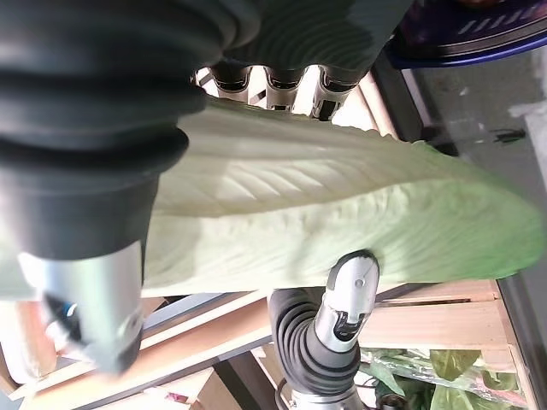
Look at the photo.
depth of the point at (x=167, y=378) 20.0 inches
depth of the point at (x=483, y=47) 13.3 inches
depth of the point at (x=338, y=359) 6.3 inches
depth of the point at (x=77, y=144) 1.9 inches
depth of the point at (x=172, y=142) 2.4 inches
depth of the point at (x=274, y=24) 2.7 inches
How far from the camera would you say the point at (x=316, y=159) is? 4.6 inches
